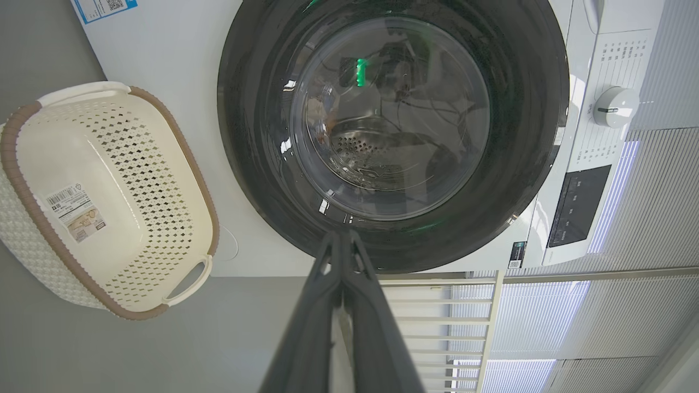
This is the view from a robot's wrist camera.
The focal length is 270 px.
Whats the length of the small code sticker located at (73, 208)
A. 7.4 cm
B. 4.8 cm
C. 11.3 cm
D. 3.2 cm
A.

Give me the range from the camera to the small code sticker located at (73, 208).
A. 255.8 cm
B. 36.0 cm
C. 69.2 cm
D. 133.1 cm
B.

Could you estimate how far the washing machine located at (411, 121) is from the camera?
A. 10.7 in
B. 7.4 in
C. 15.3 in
C.

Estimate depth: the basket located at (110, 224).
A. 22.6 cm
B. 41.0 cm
B.

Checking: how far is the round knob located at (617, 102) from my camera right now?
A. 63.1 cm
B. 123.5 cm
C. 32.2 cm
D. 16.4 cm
C.

